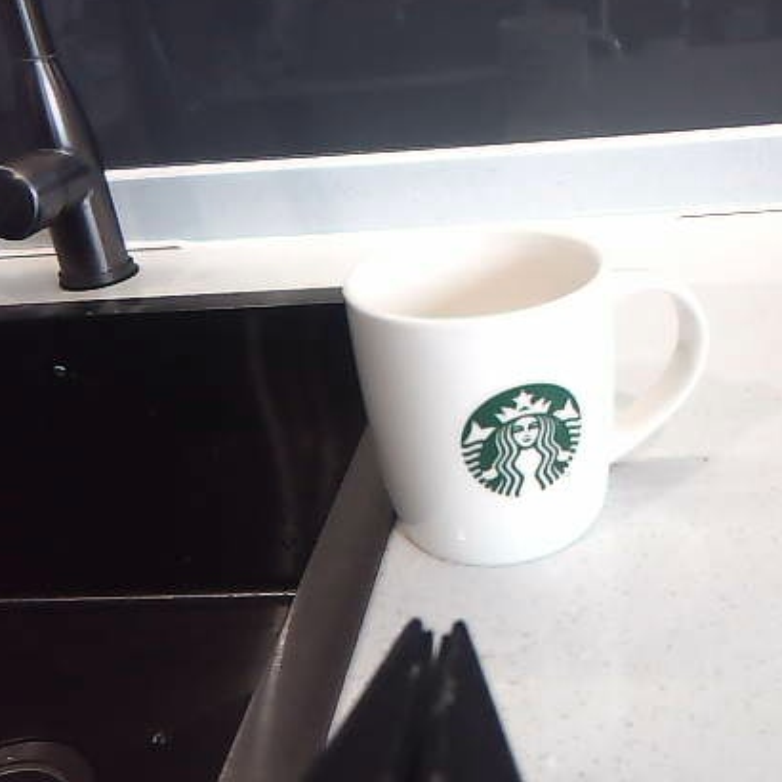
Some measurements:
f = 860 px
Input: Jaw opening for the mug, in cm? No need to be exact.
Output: Roughly 12cm.
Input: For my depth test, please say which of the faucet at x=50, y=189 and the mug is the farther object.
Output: The faucet.
